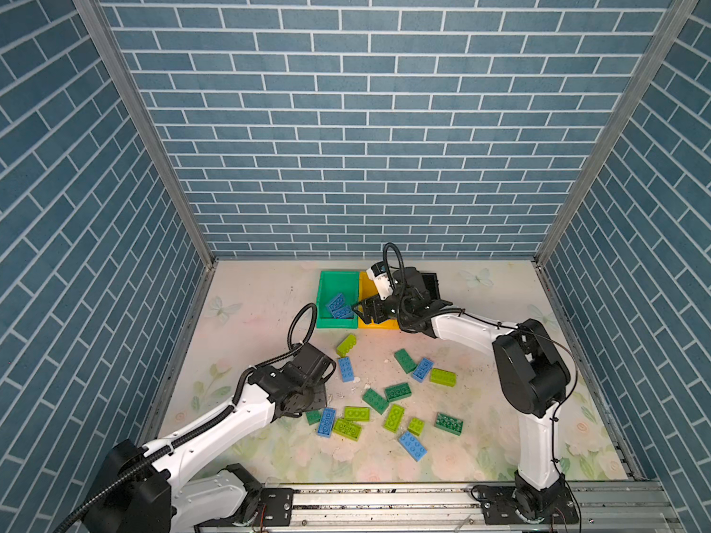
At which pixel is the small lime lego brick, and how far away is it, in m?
(416, 426), 0.853 m
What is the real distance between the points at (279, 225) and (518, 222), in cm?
79.4
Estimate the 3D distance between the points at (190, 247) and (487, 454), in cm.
107.1
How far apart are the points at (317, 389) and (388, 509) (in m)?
0.31
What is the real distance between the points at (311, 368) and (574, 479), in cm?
66.0
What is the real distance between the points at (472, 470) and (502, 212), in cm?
76.3
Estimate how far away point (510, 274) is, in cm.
121.8
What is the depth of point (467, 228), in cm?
117.6
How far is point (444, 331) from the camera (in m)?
0.69
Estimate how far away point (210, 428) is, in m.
0.48
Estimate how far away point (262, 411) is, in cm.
53.8
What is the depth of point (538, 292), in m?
1.17
